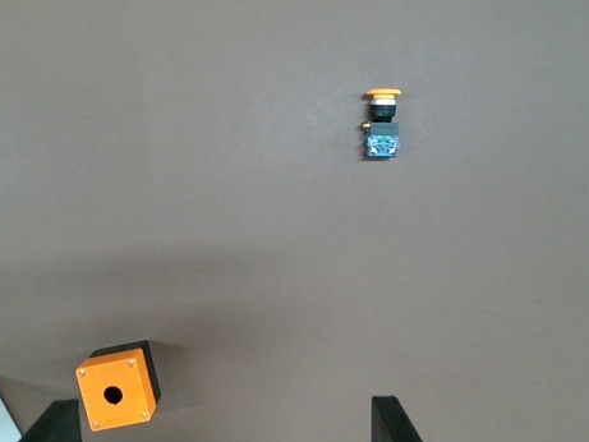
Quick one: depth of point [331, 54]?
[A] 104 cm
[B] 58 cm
[B]
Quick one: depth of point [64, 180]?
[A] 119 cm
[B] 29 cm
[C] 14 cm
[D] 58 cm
[D]
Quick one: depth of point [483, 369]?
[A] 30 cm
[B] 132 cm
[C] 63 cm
[C]
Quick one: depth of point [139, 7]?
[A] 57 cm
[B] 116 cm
[A]
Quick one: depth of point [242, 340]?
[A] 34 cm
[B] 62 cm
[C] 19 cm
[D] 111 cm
[B]
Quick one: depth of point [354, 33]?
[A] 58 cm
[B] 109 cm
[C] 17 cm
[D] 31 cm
[A]
